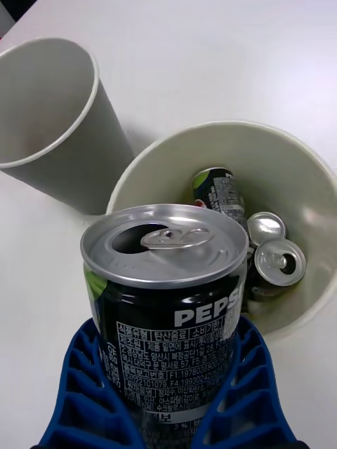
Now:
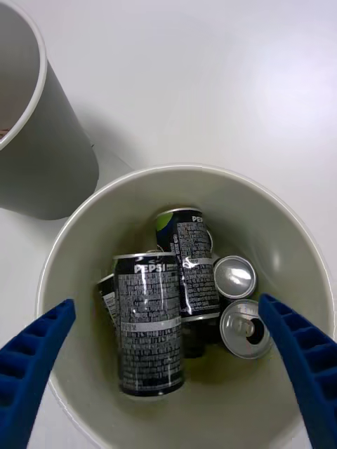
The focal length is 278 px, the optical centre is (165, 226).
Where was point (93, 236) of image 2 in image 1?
[146, 191]
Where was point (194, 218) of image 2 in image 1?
[227, 175]
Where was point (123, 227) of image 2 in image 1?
[168, 189]
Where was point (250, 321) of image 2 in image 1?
[282, 256]
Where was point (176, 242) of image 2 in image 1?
[213, 192]
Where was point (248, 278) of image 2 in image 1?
[278, 226]
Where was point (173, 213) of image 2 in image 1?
[209, 171]
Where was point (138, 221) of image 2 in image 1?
[180, 184]
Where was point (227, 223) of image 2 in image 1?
[255, 181]
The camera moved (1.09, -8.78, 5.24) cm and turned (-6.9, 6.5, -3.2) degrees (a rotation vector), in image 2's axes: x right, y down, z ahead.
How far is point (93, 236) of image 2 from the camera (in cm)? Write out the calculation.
Match in image 1: (146, 191)
Lens distortion: small
Without the rotation = (146, 191) rotated by (6.9, -6.5, 3.2) degrees = (116, 154)
Disparity in y = 154 - 236 = -82 px
Pixels from centre = 154 - 226 = -72 px
Depth = (focal length * move down - pixels from centre * move ahead) / disparity = (278 * (-8.78) - (-72) * 5.24) / (-82) = (-2440.84 - (-377.28)) / (-82) = -2063.56 / (-82) = 25.2 cm
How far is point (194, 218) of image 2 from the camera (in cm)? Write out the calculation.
Match in image 1: (227, 175)
Lens distortion: small
Without the rotation = (227, 175) rotated by (6.9, -6.5, 3.2) degrees = (200, 144)
Disparity in y = 144 - 218 = -74 px
Pixels from centre = 144 - 226 = -82 px
Depth = (focal length * move down - pixels from centre * move ahead) / disparity = (278 * (-8.78) - (-82) * 5.24) / (-74) = (-2440.84 - (-429.68)) / (-74) = -2011.16 / (-74) = 27.2 cm
